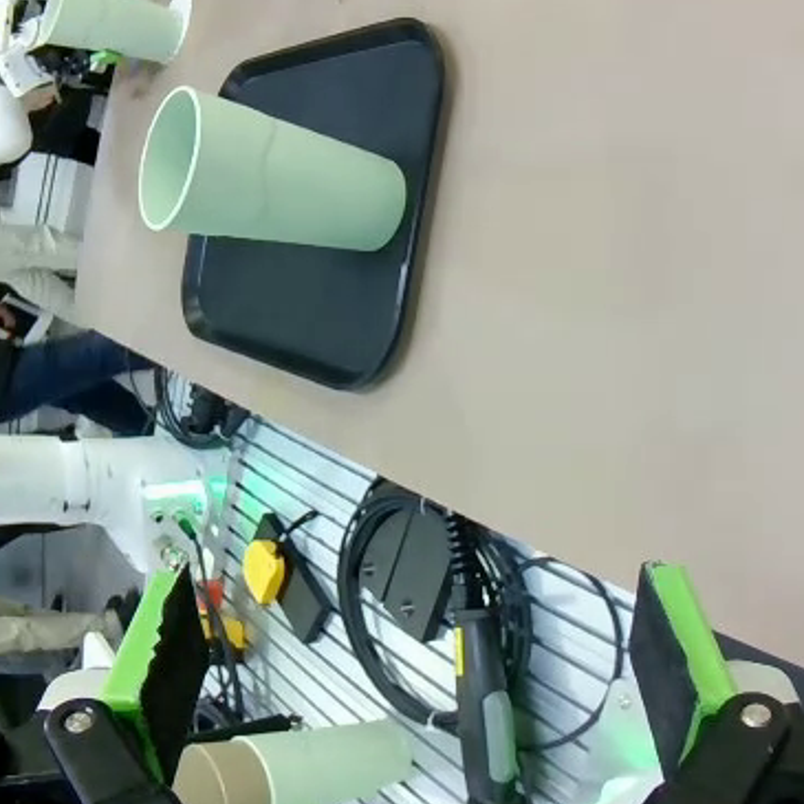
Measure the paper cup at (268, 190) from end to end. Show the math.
Actual size ≈ 17.2 cm
Endpoints: (145, 149), (394, 232)
Size in the image = √((394 − 145)² + (232 − 149)²) = 262 px
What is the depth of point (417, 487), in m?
0.50
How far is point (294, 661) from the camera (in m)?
0.86
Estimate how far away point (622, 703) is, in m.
0.52
